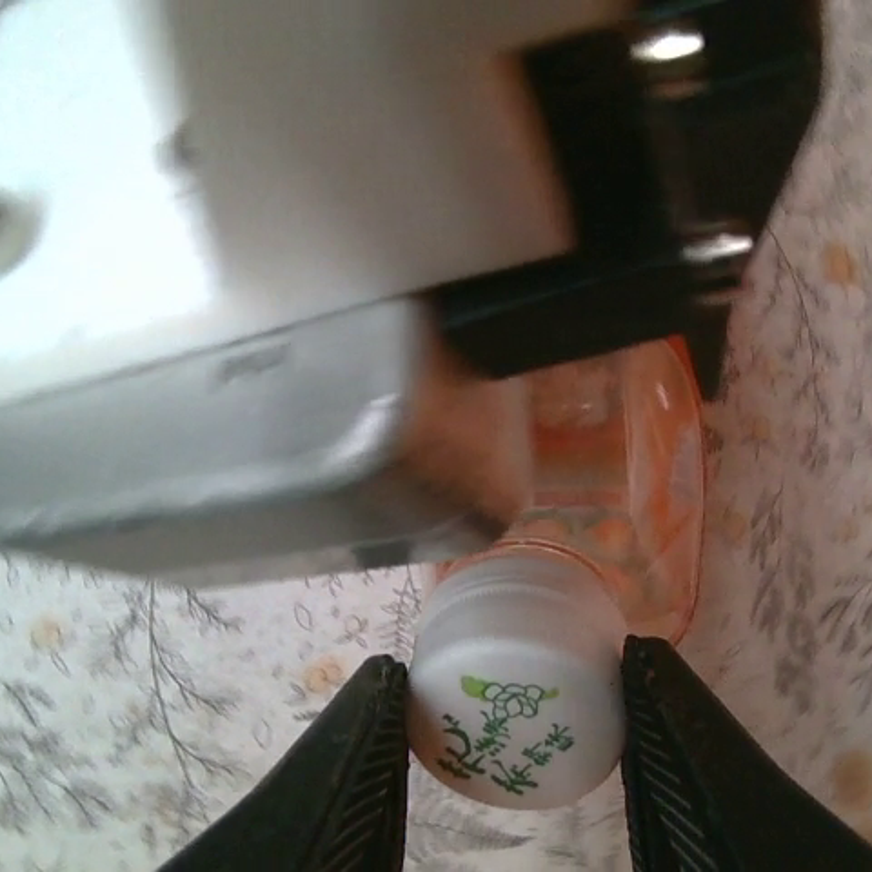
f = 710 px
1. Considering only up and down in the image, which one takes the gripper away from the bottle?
down
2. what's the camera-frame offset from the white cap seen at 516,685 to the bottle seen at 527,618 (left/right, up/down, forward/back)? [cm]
right 0.1 centimetres, up 0.7 centimetres, forward 0.4 centimetres
